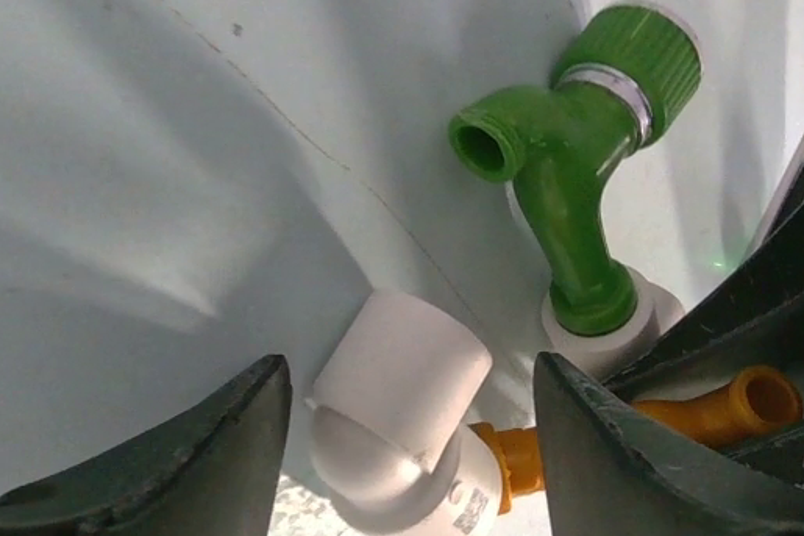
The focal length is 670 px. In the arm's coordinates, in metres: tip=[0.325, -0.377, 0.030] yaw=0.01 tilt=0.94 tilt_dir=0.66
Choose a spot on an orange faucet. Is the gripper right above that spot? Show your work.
Orange faucet: pixel (703, 410)
Going straight down, the gripper lands at: (384, 353)
Offset right in the image ≈ 0.085 m
Offset up in the image ≈ -0.035 m
Image right, in the arm's axes = (cos(yaw), sin(yaw)) = (cos(0.01), sin(0.01)) = (1.000, 0.010)
Image up, in the arm's axes = (-sin(yaw), cos(yaw)) = (-0.010, 1.000)
Move = offset right × image right + offset up × image up = 0.085 × (1.000, 0.010) + (-0.035) × (-0.010, 1.000) = (0.085, -0.034) m
Target = tip + move = (0.325, -0.377) + (0.085, -0.034) = (0.410, -0.411) m
Length of the move = √(0.085² + (-0.034)²) = 0.092 m
Lined up (within 0.02 m)? 0.092 ≥ 0.02, so no
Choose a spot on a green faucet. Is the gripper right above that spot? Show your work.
Green faucet: pixel (579, 172)
Going straight down, the gripper lands at: (384, 353)
Offset right in the image ≈ 0.063 m
Offset up in the image ≈ 0.033 m
Image right, in the arm's axes = (cos(yaw), sin(yaw)) = (cos(0.01), sin(0.01)) = (1.000, 0.010)
Image up, in the arm's axes = (-sin(yaw), cos(yaw)) = (-0.010, 1.000)
Move = offset right × image right + offset up × image up = 0.063 × (1.000, 0.010) + 0.033 × (-0.010, 1.000) = (0.063, 0.034) m
Target = tip + move = (0.325, -0.377) + (0.063, 0.034) = (0.388, -0.343) m
Length of the move = √(0.063² + 0.034²) = 0.072 m
Lined up (within 0.02 m)? 0.072 ≥ 0.02, so no
